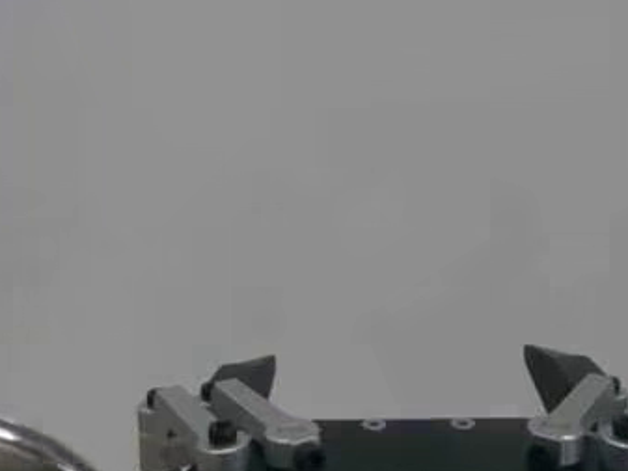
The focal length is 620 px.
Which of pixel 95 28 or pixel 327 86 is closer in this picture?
pixel 327 86

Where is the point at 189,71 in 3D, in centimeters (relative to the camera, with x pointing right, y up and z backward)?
(-14.1, 18.7, -71.5)

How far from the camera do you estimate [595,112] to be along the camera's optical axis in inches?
18.80

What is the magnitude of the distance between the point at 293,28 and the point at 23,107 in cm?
39.8

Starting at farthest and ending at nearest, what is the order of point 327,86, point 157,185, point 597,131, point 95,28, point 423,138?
point 95,28 > point 157,185 > point 327,86 > point 423,138 > point 597,131

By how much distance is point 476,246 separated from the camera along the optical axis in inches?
20.16

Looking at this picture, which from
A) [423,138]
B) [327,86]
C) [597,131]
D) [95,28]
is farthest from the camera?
[95,28]

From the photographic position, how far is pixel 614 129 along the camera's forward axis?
469 millimetres

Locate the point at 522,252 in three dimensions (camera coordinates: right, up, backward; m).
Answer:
(0.172, -0.014, -0.492)

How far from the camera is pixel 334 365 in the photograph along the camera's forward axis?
0.564 meters

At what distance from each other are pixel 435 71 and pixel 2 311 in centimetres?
58.2

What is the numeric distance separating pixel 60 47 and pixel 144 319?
0.387 meters

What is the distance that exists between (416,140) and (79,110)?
448 mm

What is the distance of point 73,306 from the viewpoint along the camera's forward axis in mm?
728

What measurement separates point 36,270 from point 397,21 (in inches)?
20.10

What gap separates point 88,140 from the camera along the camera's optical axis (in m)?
0.766

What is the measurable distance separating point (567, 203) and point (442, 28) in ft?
0.666

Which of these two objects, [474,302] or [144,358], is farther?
[144,358]

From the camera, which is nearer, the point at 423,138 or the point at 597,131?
the point at 597,131

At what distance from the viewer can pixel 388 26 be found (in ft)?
1.930

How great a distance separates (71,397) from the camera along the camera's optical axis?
70.5cm

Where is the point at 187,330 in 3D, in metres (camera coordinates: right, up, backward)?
(-0.129, -0.098, -0.652)

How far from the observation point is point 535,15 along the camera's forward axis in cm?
51.2
